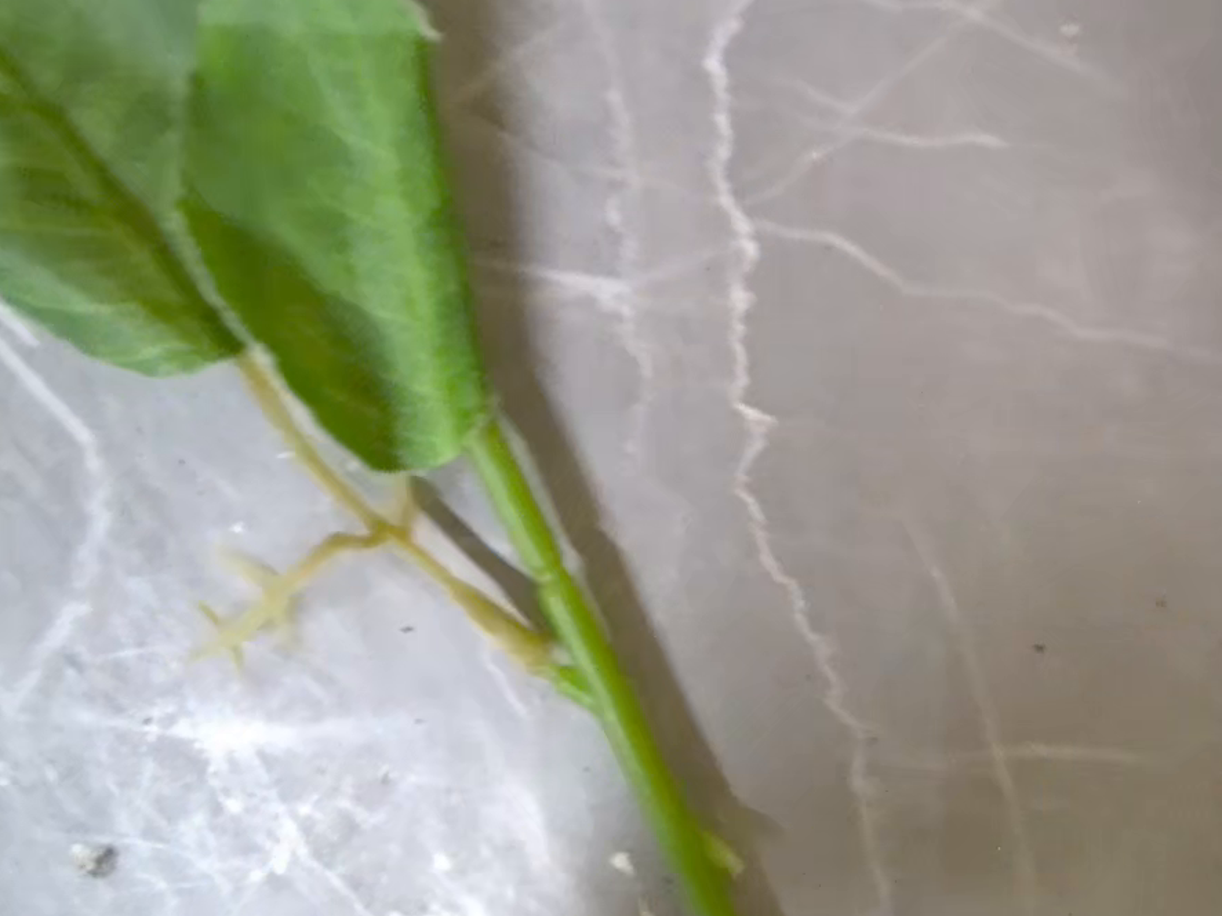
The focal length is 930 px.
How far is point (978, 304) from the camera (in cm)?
10.4
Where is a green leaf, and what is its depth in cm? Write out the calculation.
Position in the image: (317, 188)
Edges: (187, 199), (441, 159)
Span in the image = √((441 - 187)² + (199 - 159)²) = 257 px
Physical span ≈ 2.6 cm
Depth = focal length · physical span / span in the image = 930 · 2.6 / 257 = 9.4 cm
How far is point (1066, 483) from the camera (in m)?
0.105
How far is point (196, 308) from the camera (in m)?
0.100
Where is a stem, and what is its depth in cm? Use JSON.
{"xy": [575, 618], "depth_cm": 10.9}
